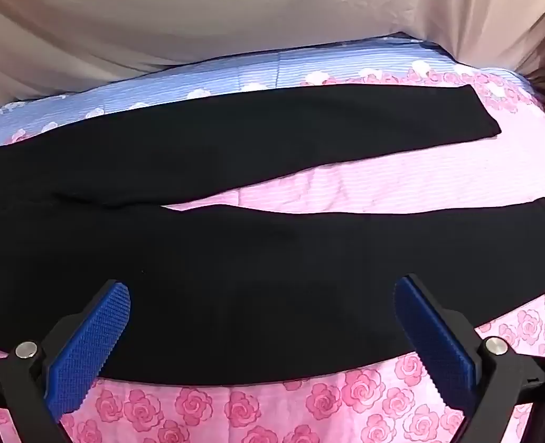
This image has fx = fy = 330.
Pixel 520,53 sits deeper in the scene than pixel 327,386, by 177 millimetres.
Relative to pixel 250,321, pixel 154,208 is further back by 74 millimetres.
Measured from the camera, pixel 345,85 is 452 millimetres away.
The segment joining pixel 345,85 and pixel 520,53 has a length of 384 millimetres.
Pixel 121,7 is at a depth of 344 millimetres.
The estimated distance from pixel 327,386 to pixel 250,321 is 89 millimetres.
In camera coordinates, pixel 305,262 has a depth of 312 millimetres.
